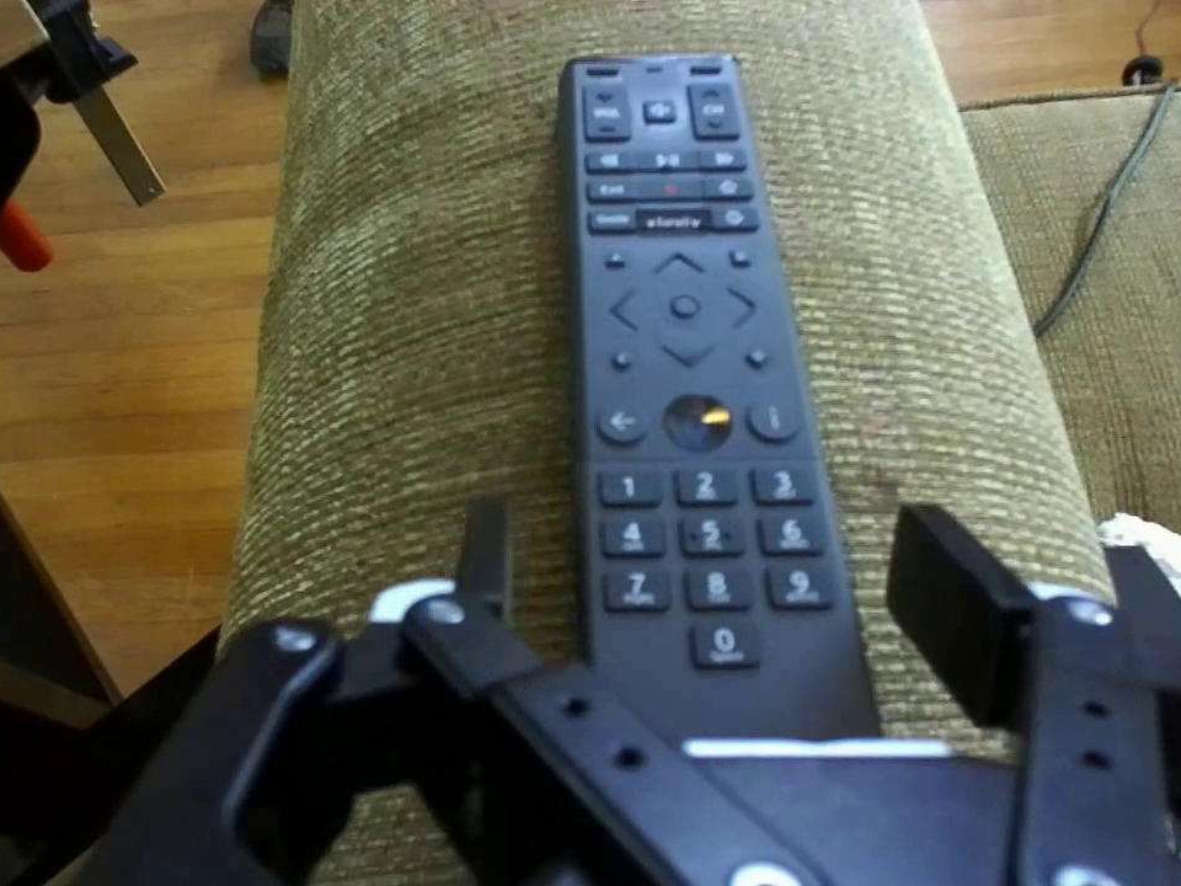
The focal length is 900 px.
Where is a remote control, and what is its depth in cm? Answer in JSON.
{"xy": [723, 644], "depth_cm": 14.3}
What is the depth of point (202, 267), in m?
1.207
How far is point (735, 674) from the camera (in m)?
0.141
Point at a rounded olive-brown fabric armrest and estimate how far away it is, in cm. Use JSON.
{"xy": [417, 379], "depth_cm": 21.5}
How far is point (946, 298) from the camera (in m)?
0.228
